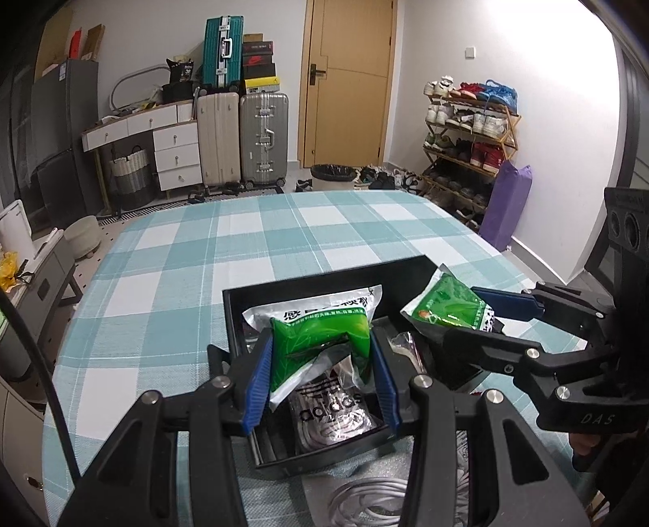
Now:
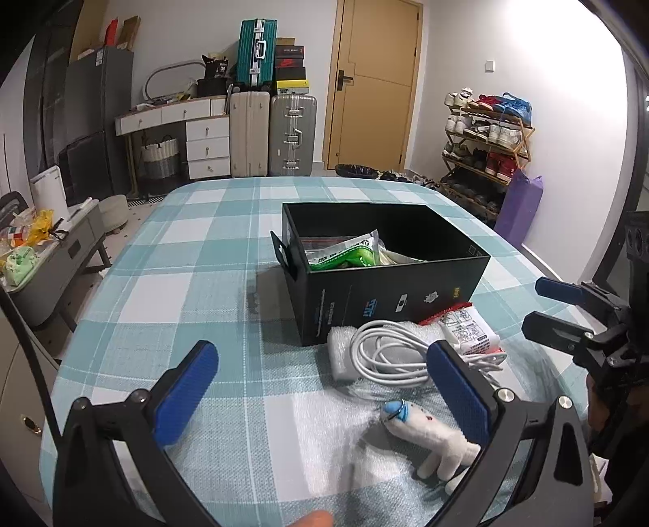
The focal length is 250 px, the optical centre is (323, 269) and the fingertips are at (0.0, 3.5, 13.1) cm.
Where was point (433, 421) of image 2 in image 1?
out of view
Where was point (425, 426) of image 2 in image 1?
out of view
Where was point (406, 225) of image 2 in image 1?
[396, 283]
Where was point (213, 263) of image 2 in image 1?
[161, 352]
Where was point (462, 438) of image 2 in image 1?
out of view
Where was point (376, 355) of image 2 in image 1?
[357, 513]
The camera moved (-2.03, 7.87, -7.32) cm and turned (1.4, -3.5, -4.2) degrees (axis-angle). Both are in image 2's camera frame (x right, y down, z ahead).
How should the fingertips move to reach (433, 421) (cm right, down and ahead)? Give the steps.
Same point in image 1: out of view, so can't triangulate
Estimated depth ≈ 11.8 cm
Right of the camera ≈ 6.5 cm
Down from the camera ≈ 9.0 cm
From the fingertips = (right, down, depth) - fingertips = (6.5, 9.0, 11.8) - (0.0, 3.5, 13.1) = (6.5, 5.5, -1.3) cm
Between the fingers? no
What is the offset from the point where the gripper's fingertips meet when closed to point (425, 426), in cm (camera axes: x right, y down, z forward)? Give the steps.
Same point in image 1: out of view, so can't triangulate
Estimated depth ≈ 11.5 cm
Right of the camera ≈ 5.9 cm
Down from the camera ≈ 9.1 cm
From the fingertips = (right, down, depth) - fingertips = (5.9, 9.1, 11.5) - (0.0, 3.5, 13.1) = (5.9, 5.6, -1.6) cm
Between the fingers? no
